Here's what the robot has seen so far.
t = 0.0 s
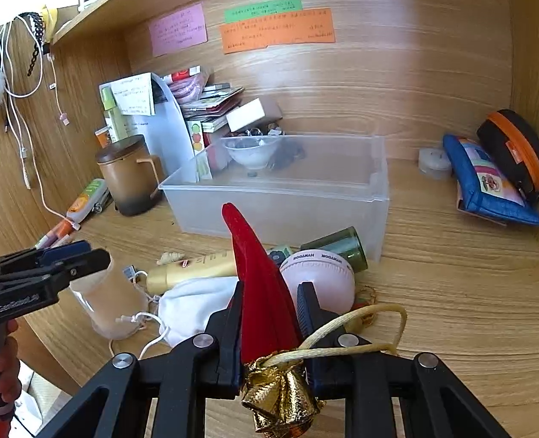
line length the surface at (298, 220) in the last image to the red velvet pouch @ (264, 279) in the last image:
6 inches
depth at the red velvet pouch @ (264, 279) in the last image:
4 inches
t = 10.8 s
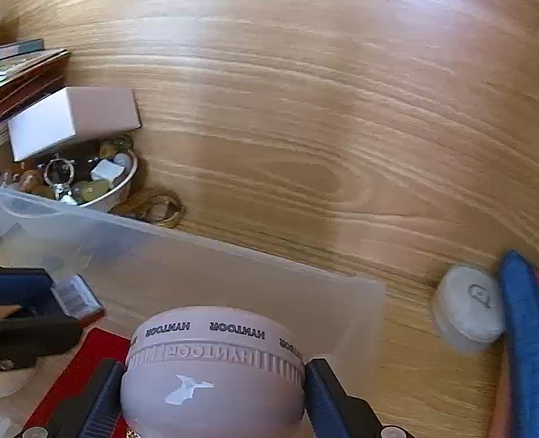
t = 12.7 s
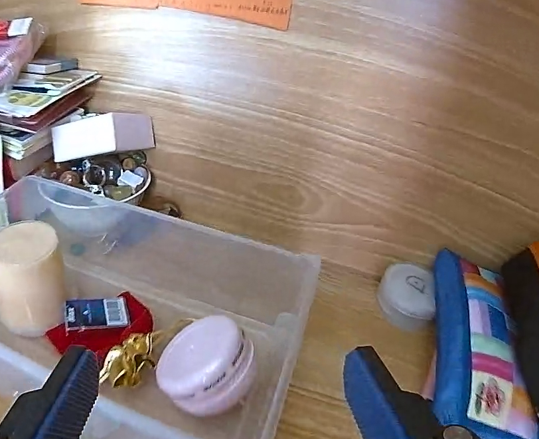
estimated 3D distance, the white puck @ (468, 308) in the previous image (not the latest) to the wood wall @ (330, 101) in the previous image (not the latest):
7 inches
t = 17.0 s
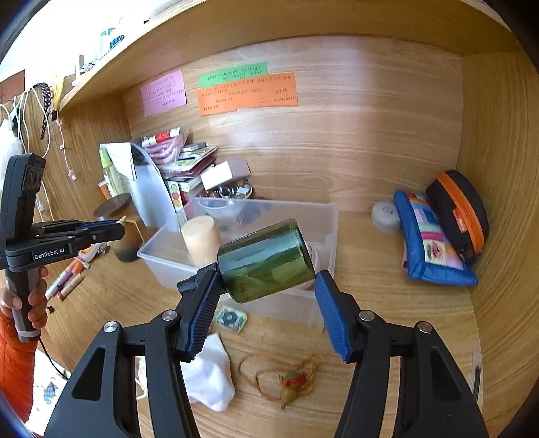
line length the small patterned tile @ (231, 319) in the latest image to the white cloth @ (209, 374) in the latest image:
3 inches
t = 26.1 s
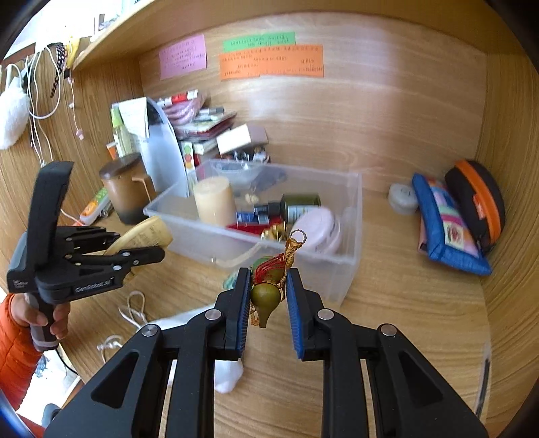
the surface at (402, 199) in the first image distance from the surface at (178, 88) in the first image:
16 inches
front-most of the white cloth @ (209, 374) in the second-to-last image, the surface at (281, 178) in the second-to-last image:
The white cloth @ (209, 374) in the second-to-last image
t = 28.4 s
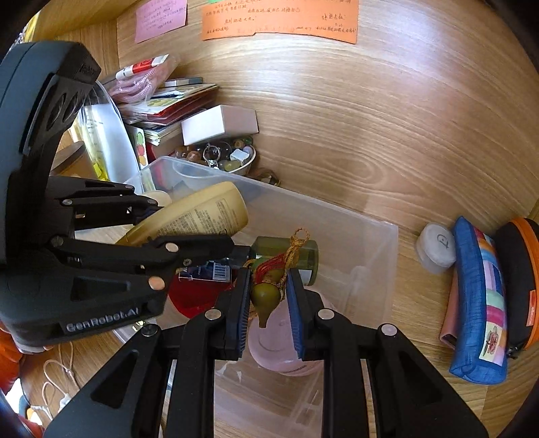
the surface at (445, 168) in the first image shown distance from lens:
14 inches
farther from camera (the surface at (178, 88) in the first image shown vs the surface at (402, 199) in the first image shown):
The surface at (178, 88) in the first image shown
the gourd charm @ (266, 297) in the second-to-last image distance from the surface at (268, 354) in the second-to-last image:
4 inches
